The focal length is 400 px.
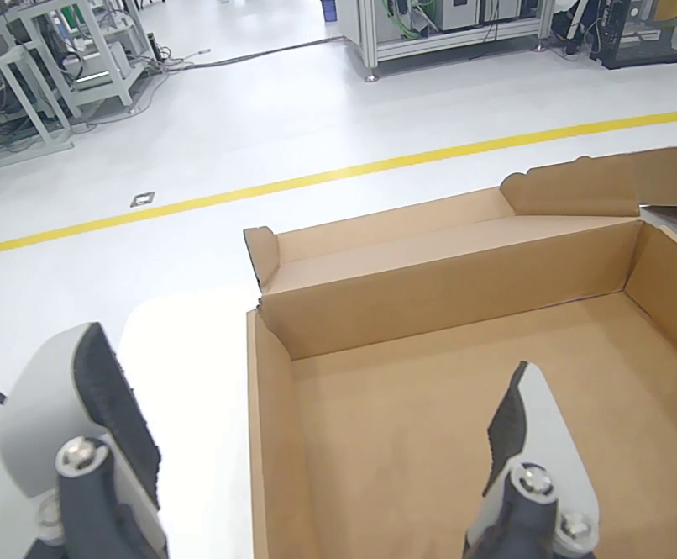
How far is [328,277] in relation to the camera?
334 mm

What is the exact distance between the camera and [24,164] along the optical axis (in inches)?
117.73

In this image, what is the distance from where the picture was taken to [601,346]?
31.7 cm

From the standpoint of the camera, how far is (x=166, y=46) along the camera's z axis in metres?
4.50

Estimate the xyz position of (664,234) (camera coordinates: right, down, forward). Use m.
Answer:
(0.242, -0.034, 0.312)

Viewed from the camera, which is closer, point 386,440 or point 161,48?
point 386,440

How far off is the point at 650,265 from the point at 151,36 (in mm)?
4940

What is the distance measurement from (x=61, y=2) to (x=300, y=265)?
3676 millimetres

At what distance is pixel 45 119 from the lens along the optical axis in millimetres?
3366

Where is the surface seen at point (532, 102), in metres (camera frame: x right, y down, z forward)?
(1.079, -0.974, 2.445)

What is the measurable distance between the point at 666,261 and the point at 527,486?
0.32 metres

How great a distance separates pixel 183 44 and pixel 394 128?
3311 millimetres

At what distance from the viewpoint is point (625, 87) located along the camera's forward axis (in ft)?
8.10

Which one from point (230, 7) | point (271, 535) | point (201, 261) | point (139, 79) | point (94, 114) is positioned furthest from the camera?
point (230, 7)

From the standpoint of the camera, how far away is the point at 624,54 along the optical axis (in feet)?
8.73

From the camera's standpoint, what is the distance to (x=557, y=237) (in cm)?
32.7

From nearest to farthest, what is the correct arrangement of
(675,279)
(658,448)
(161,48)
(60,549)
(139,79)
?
(60,549), (658,448), (675,279), (139,79), (161,48)

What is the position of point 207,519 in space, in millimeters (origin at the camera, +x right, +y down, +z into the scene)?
(-90, 165, 249)

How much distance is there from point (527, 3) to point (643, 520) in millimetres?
3575

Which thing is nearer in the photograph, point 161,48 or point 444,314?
point 444,314

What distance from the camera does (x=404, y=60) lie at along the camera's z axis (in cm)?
319.6

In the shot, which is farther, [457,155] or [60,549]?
[457,155]

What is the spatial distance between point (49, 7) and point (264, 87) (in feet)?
5.31
